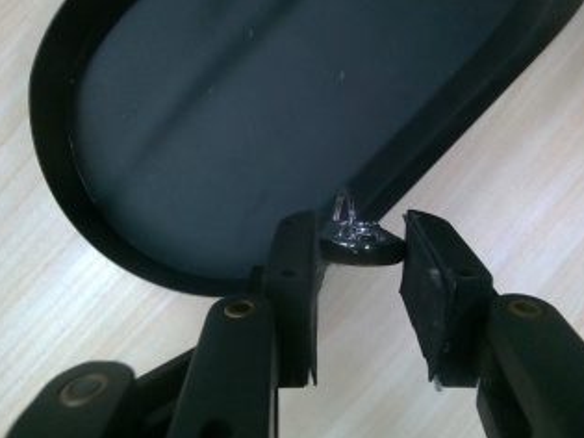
Operator: Are the camera and the dark oval tray at column 54, row 164 less than 8.2 centimeters apart?
Robot: no
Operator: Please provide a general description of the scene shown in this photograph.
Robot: A dark tray with a rounded end rests on a pale surface with a wood-grain pattern. In the foreground, two black gripper fingers are positioned on either side of a small, shiny object with a dark base and a clear loop-like part at the top. The object is beside the edge of the tray.
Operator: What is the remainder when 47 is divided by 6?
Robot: The remainder is 5.
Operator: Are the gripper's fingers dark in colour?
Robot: Yes, the gripper's fingers are black.
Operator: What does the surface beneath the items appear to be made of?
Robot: Light-coloured wood or wood-effect laminate.
